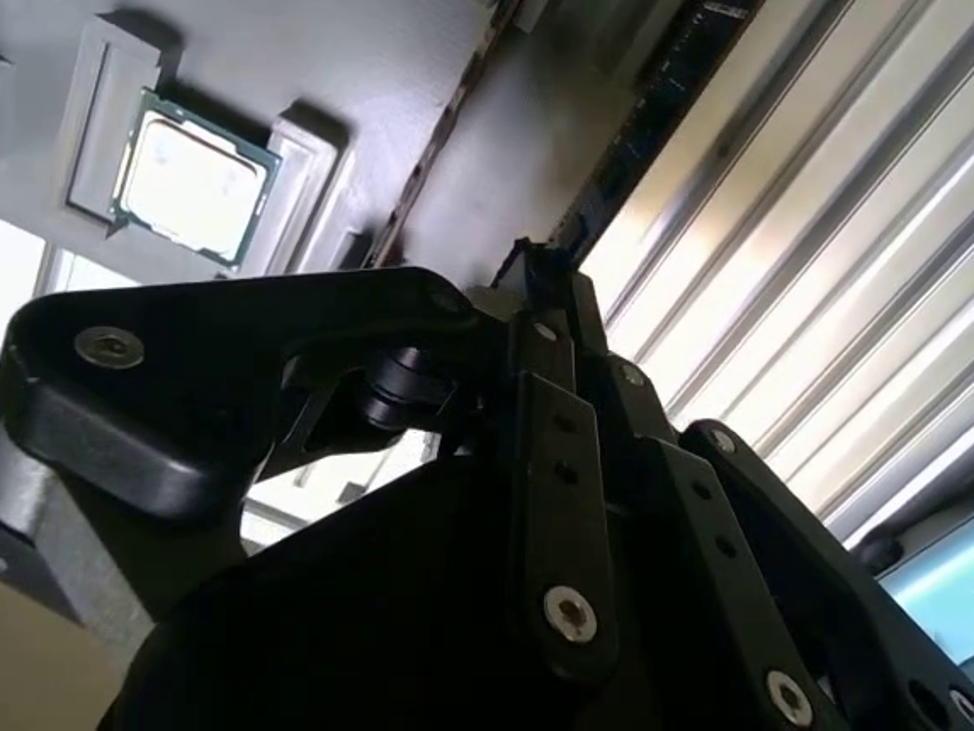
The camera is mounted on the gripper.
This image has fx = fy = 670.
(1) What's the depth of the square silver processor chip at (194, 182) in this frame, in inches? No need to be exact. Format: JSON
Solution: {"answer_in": 7}
